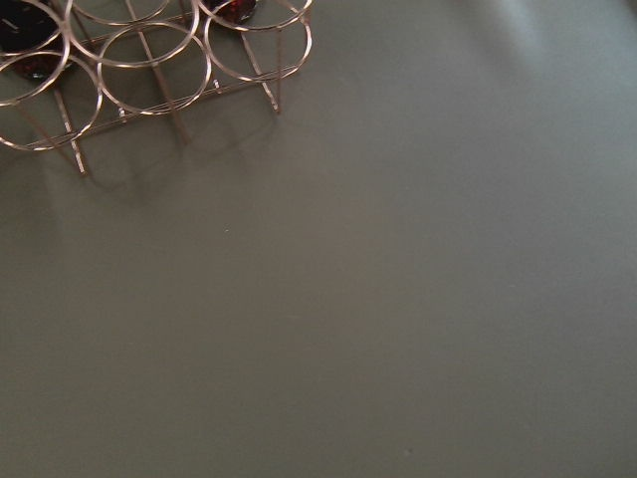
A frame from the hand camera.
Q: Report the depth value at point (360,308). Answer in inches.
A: I'd say 15.3 in.
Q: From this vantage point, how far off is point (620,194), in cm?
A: Roughly 44.4 cm.
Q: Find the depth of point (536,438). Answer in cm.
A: Somewhere near 37.4 cm.
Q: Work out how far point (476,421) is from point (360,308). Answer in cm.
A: It's about 12.9 cm.
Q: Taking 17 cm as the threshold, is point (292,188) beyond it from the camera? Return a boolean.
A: True
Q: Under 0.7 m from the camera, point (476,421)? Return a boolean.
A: True
